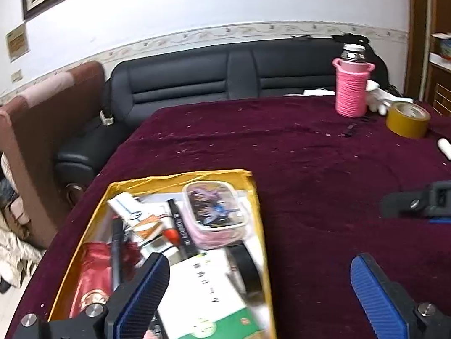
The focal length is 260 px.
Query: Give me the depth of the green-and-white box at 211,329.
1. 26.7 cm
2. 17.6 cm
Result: 2
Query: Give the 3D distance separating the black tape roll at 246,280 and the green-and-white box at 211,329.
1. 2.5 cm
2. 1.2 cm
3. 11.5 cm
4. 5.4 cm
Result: 4
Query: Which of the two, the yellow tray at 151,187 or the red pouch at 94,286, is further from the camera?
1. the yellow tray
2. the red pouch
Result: 1
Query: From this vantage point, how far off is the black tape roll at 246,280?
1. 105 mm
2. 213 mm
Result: 2
